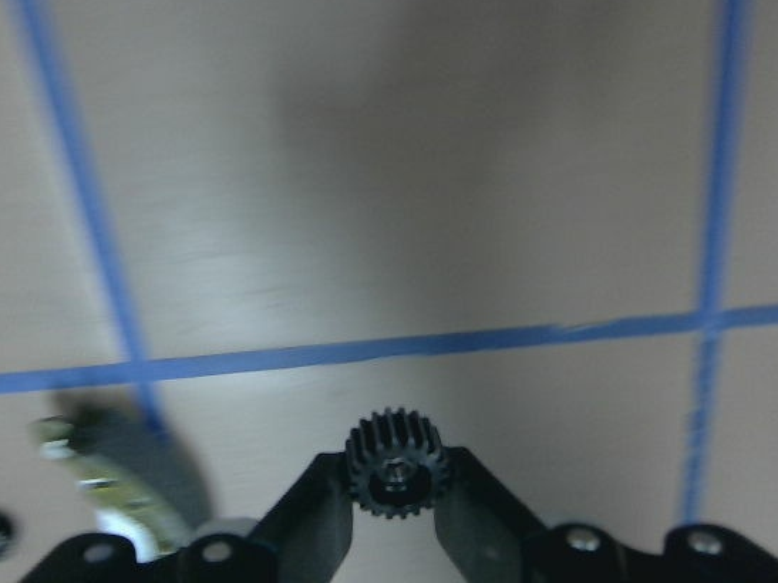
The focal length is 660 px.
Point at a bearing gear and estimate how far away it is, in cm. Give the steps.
Location: (397, 461)
Endpoints: (390, 408), (404, 517)
Apparent size = √((404 - 390)² + (517 - 408)²) = 110 px
Real size ≈ 2.3 cm
Depth = focal length · real size / apparent size = 660 · 2.3 / 110 = 13.8 cm
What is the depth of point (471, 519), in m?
0.120
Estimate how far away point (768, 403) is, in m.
0.297
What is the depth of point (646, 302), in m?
0.274
